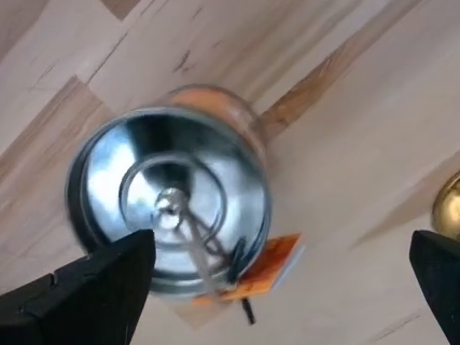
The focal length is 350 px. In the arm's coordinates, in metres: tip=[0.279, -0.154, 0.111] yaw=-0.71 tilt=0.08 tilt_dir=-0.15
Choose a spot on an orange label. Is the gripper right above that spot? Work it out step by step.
Orange label: pixel (270, 259)
Going straight down, the gripper lands at: (274, 224)
Gap right in the picture ≈ 0.000 m
Gap up in the picture ≈ -0.020 m
Picture right, in the arm's axes = (cos(yaw), sin(yaw)) = (cos(-0.71), sin(-0.71)) = (0.758, -0.652)
Picture up, in the arm's axes = (-sin(yaw), cos(yaw)) = (0.652, 0.758)
Move = gap right · picture right + gap up · picture up = 0.000 · (0.758, -0.652) + (-0.020) · (0.652, 0.758) = (-0.013, -0.015) m
Goal = tip + move = (0.279, -0.154) + (-0.013, -0.015) = (0.266, -0.169) m
Distance to move = √((-0.013)² + (-0.015)²) = 0.01985 m
Lined up (within 0.02 m)? 0.01985 < 0.02, so yes
